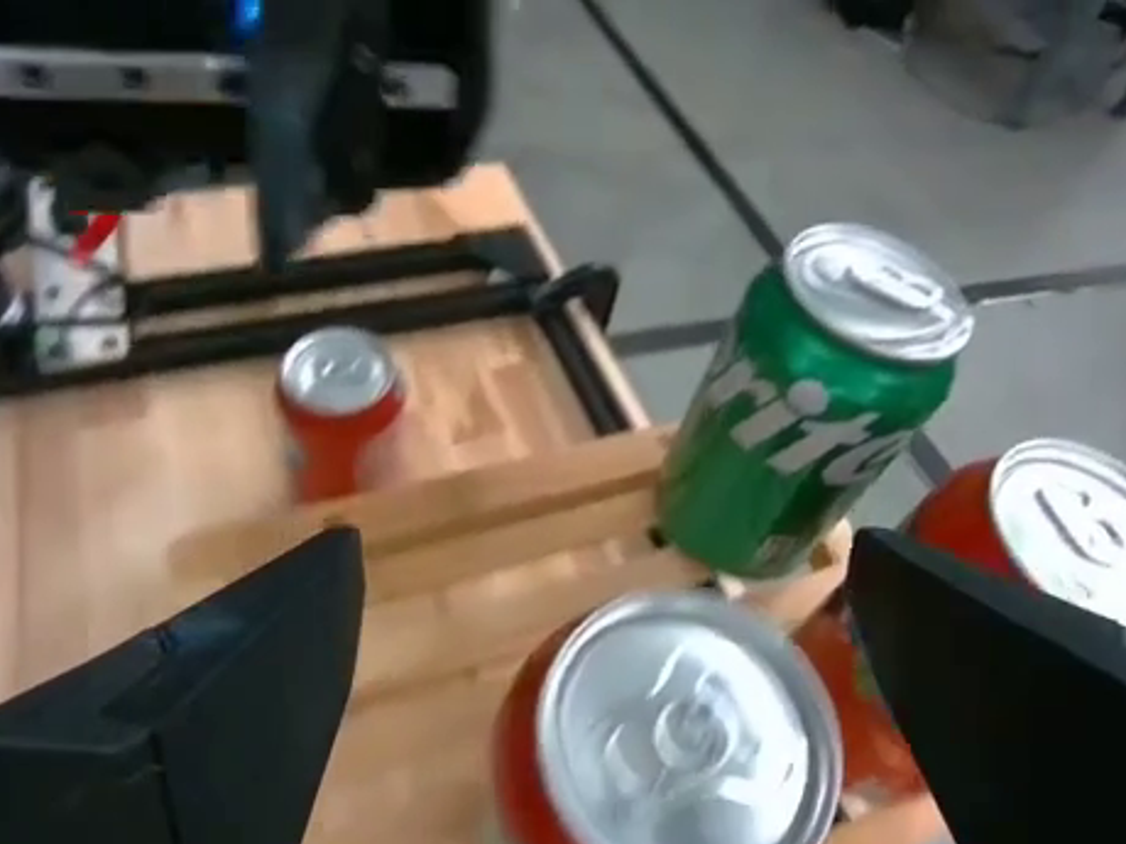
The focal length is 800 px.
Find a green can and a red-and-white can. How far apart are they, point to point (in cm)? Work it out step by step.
Green can: pixel (828, 380), depth ≈ 21.7 cm
Red-and-white can: pixel (339, 382), depth ≈ 39.0 cm
Offset across the image ≈ 18.1 cm
Depth offset = 39.0 − 21.7 = 17.3 cm
Straight-line distance = √(offset across the image² + depth offset²) = √(18.1² + 17.3²) = 25.0 cm
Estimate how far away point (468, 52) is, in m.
0.201
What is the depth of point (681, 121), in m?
2.460
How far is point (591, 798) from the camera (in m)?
0.135
